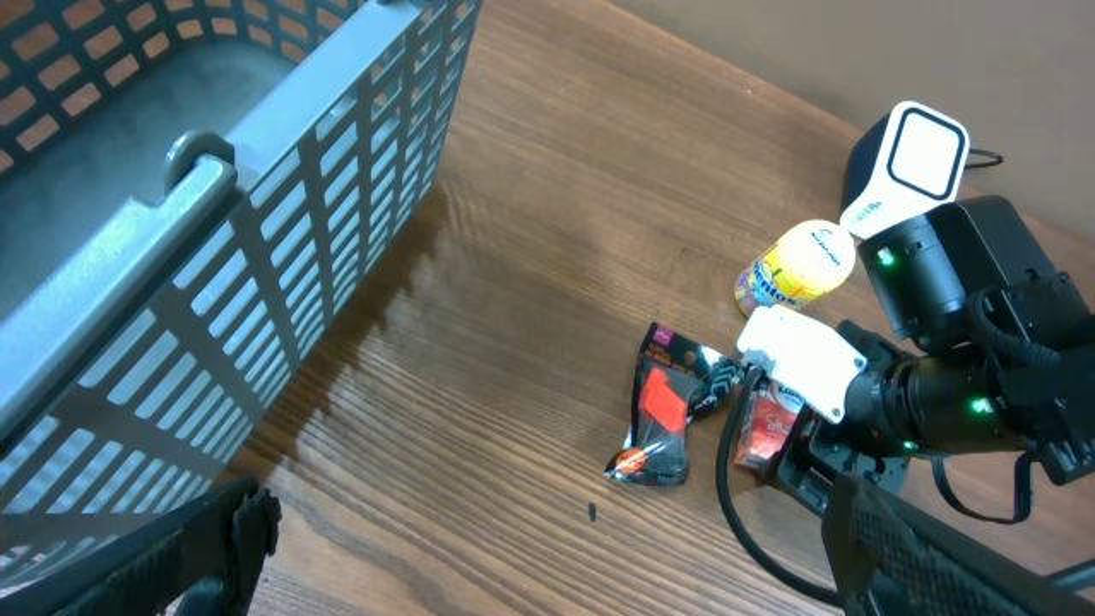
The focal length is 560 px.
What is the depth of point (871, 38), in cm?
59.4
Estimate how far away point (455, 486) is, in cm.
38.9
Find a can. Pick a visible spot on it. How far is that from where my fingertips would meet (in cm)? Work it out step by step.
Where the fingertips would meet: pixel (542, 505), depth ~ 9.5 cm
Can: pixel (808, 262), depth ~ 42.9 cm
Ahead = object depth - fingertip depth = 42.9 - 9.5 = 33.4 cm
Right of the fingertips ~ 20.3 cm
Down from the fingertips ~ -7.0 cm
Distance = sqrt(ahead**2 + right**2 + down**2) = sqrt(33.4**2 + 20.3**2 + (-7.0)**2) = 39.7 cm
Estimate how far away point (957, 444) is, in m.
0.28
